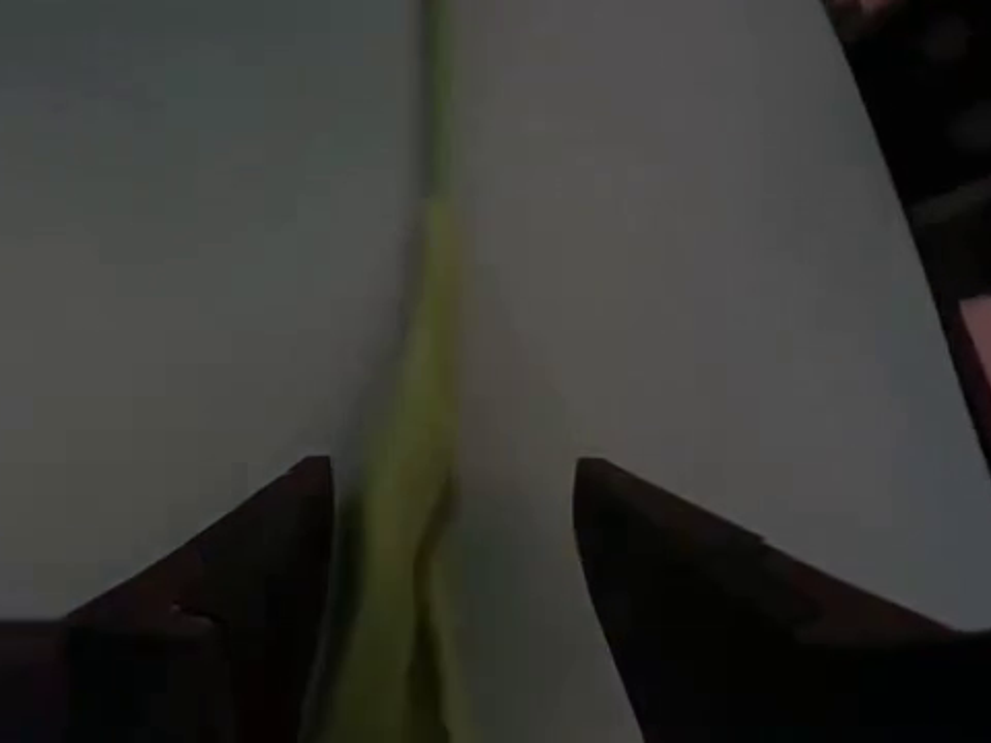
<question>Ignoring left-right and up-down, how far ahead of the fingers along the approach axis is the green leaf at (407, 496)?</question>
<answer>8 millimetres</answer>
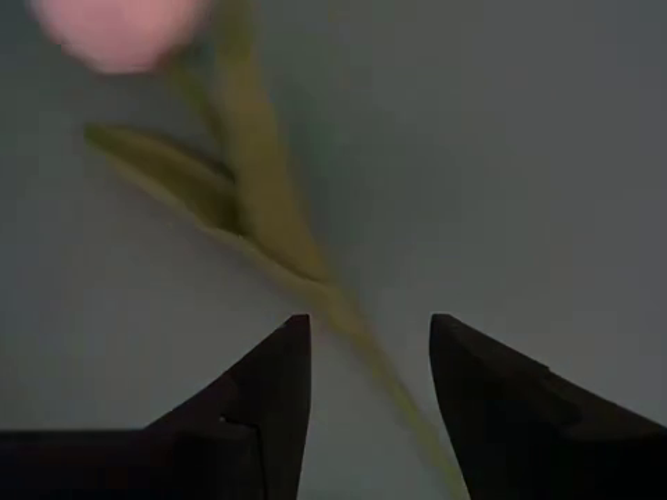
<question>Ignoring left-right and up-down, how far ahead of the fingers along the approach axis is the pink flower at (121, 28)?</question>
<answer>33 millimetres</answer>
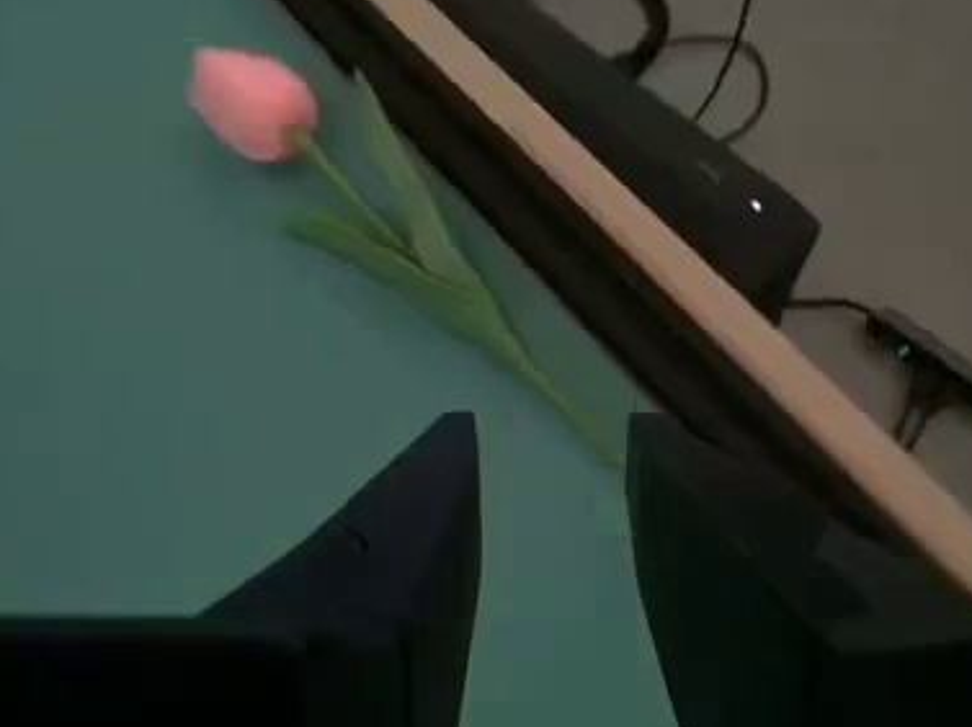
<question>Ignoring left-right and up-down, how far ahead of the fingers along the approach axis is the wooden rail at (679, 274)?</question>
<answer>135 millimetres</answer>
